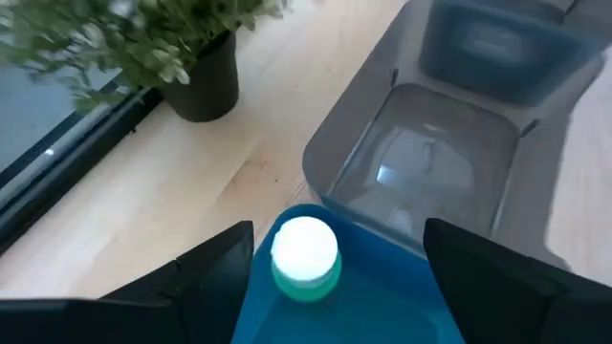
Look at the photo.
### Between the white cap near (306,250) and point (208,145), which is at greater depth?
point (208,145)

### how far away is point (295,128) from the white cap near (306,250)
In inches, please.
They're about 6.8 in apart.

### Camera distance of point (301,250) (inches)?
The camera is 4.9 in from point (301,250).

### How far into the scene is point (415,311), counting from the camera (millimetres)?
Point (415,311) sits about 203 mm away.

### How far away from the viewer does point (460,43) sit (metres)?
Roughly 0.253 m.

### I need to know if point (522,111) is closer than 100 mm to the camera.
No

